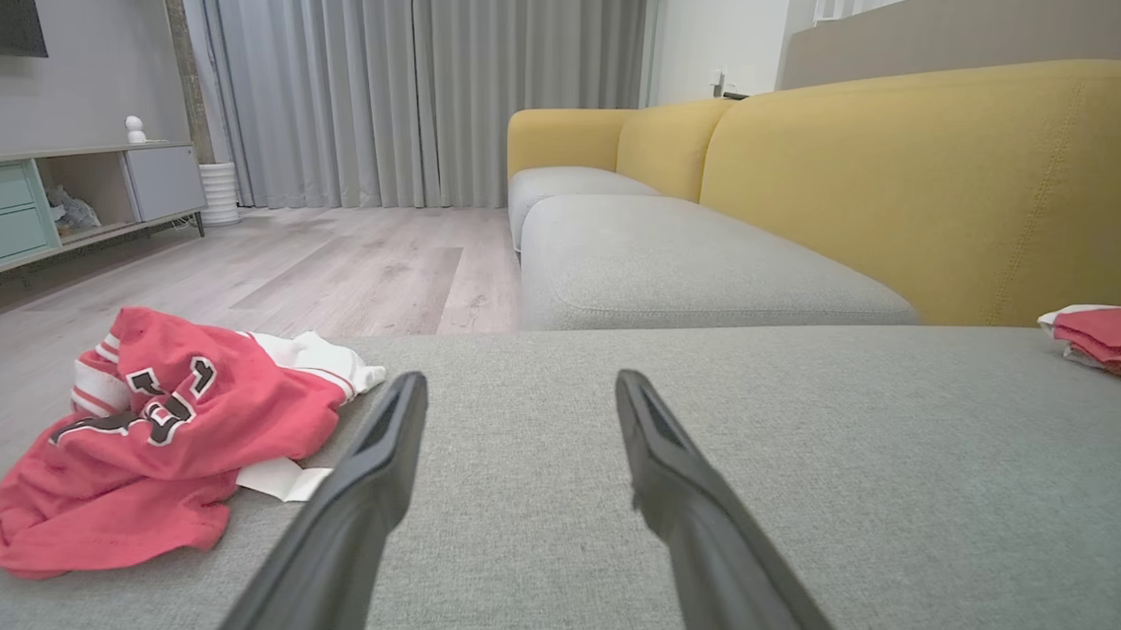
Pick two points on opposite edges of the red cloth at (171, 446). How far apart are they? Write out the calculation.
Actual size ≈ 15.8 cm
Edges: (94, 569), (244, 334)
Size in the image = √((244 - 94)² + (569 - 334)²) = 279 px
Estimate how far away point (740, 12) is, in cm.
195.0
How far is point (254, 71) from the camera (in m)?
3.29
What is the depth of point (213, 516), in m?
0.24
